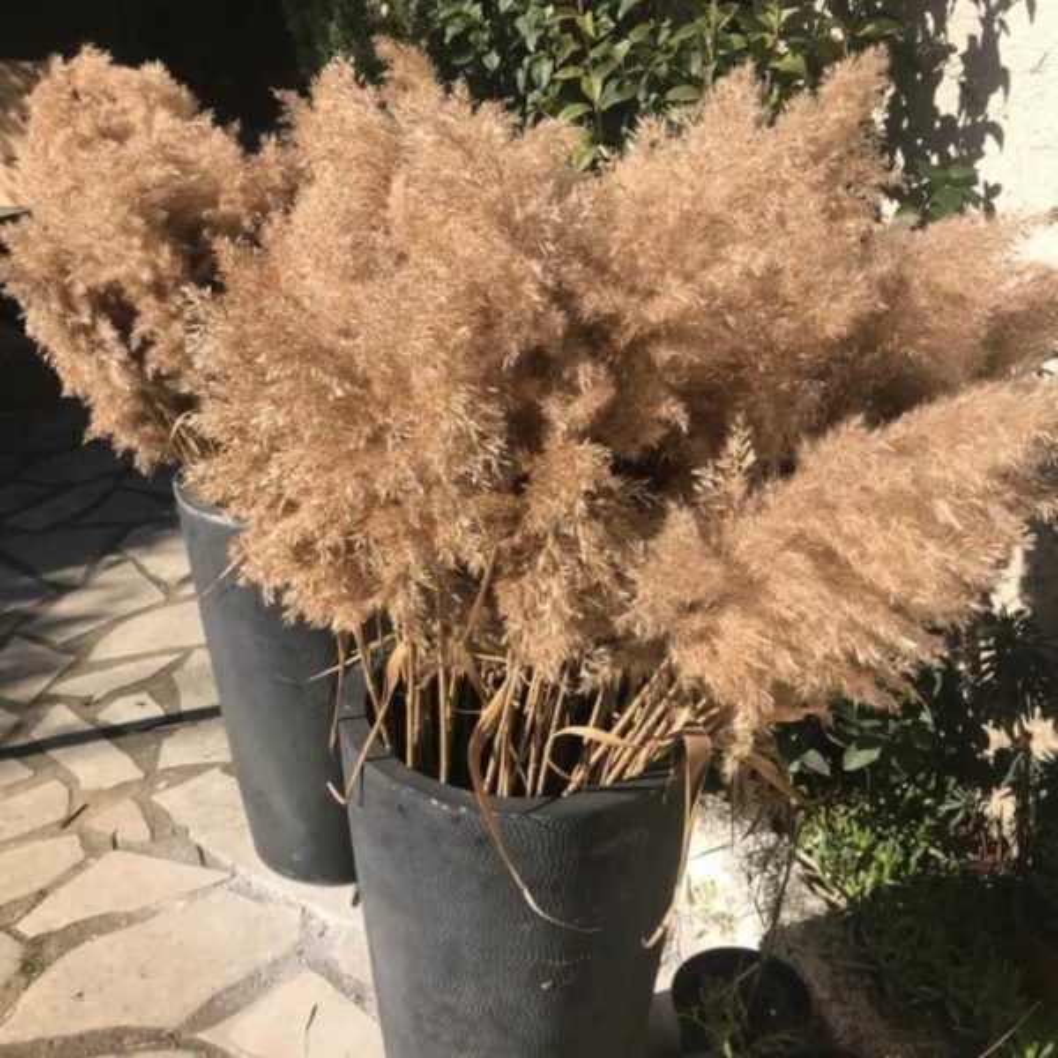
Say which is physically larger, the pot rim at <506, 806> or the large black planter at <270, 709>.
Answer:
the large black planter
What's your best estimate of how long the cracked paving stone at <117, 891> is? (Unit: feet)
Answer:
about 1.2 feet
